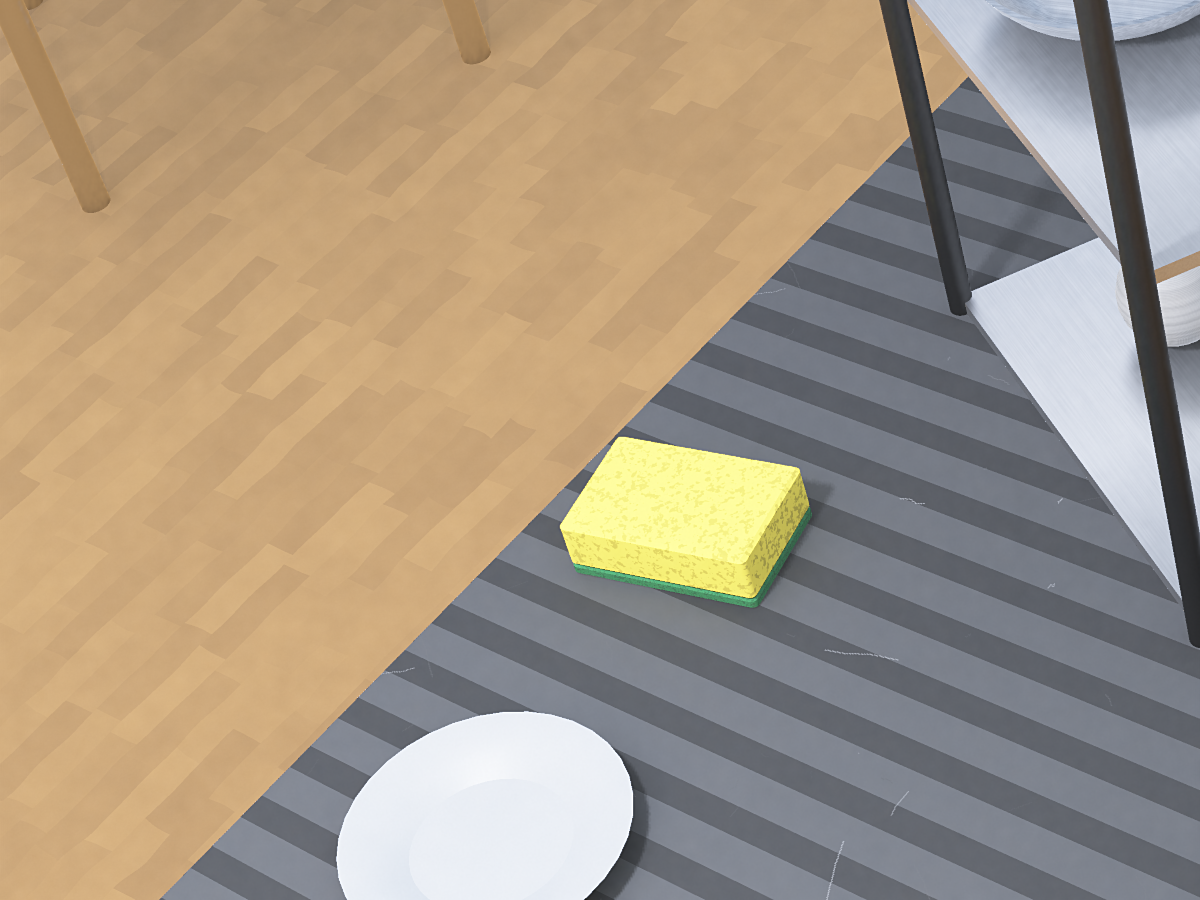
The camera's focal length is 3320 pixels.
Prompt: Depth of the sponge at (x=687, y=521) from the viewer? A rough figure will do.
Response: That's 1.6 metres.

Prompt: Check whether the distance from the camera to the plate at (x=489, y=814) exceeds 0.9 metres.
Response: yes

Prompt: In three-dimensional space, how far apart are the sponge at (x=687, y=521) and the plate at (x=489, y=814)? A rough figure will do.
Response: Just about 0.2 metres.

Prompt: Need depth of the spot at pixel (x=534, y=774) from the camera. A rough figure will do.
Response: Somewhere near 1.6 metres.

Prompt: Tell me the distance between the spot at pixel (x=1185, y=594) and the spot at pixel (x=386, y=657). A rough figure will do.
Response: Just about 1.1 metres.

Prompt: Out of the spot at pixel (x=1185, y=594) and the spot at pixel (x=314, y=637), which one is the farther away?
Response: The farther one is the spot at pixel (x=314, y=637).

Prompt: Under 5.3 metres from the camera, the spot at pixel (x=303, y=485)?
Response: yes

